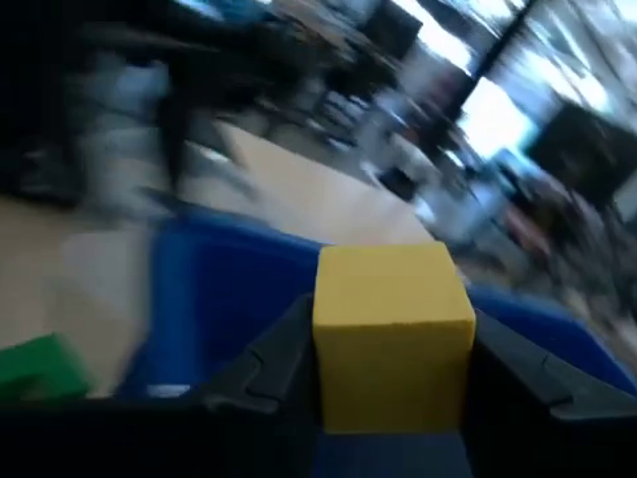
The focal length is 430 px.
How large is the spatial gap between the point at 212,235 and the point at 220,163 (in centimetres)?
66.6

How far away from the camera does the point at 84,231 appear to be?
1.789 ft

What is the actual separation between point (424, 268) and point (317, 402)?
0.04m

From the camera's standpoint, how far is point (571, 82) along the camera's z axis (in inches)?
128.24

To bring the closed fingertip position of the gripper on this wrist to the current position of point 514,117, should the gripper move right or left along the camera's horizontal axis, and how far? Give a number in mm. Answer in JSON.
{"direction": "right", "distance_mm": 1420}

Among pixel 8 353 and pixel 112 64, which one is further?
pixel 8 353

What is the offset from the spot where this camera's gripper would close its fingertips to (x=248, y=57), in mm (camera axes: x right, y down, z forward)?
(-50, -108, 105)

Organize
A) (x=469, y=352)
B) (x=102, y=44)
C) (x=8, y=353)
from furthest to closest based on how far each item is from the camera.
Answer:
1. (x=8, y=353)
2. (x=102, y=44)
3. (x=469, y=352)

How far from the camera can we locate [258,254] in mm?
322

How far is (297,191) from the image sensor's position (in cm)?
108.5

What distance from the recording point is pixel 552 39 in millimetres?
3401

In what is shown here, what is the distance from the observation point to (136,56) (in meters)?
0.19

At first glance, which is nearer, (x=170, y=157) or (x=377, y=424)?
(x=377, y=424)

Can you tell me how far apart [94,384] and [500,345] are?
0.42 metres

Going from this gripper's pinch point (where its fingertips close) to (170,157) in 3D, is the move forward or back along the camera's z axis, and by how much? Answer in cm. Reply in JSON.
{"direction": "forward", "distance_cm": 9.4}

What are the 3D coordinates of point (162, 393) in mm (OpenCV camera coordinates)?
(-69, 68, 193)

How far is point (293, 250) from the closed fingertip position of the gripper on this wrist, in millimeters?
231

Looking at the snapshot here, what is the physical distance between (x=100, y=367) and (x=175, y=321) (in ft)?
0.81

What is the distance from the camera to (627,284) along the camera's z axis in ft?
8.42

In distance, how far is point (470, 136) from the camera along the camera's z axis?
320.6 centimetres

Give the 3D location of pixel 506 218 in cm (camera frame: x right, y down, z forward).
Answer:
(130.0, -14.1, 291.5)

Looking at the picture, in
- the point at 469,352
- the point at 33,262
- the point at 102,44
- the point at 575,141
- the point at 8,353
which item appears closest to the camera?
the point at 469,352

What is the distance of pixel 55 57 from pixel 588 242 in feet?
10.44

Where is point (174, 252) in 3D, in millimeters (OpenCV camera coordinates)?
(-88, 9, 271)

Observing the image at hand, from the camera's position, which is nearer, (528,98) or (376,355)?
(376,355)

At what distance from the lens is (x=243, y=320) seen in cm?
35.0

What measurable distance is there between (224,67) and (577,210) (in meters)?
3.08
